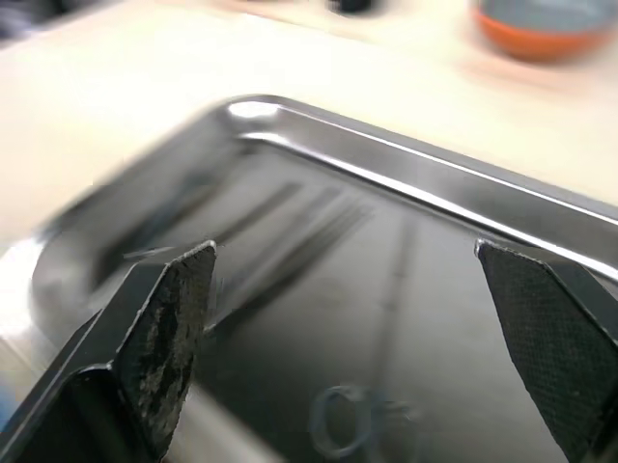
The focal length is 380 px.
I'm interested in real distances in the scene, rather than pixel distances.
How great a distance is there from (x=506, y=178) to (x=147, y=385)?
0.208 meters

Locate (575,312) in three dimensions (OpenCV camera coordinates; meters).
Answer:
(0.045, 0.014, 0.063)

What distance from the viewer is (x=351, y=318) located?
183mm

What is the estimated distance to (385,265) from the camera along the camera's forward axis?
0.665 ft

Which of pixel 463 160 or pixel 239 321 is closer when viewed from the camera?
pixel 239 321

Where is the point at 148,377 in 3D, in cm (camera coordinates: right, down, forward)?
(-2.7, 2.5, 6.2)

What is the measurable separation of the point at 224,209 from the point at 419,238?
121mm

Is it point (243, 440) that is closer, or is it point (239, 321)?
point (243, 440)

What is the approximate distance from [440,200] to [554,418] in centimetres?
16.6

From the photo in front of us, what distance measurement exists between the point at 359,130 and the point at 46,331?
0.210m

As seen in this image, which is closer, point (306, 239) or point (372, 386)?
point (372, 386)

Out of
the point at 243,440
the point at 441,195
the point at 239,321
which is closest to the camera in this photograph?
the point at 243,440

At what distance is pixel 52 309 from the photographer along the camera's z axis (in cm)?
18.8

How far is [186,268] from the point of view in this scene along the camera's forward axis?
0.262 feet

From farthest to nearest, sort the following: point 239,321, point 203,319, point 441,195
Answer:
point 441,195
point 239,321
point 203,319

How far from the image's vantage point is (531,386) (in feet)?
0.250

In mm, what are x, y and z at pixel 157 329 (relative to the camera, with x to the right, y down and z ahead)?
(-26, 18, 65)

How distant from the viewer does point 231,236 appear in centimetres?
22.7

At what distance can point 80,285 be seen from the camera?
0.195m

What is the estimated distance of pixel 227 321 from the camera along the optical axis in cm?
18.6

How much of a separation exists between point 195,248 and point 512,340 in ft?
0.249

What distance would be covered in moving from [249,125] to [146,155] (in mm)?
75

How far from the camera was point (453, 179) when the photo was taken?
22.0 cm
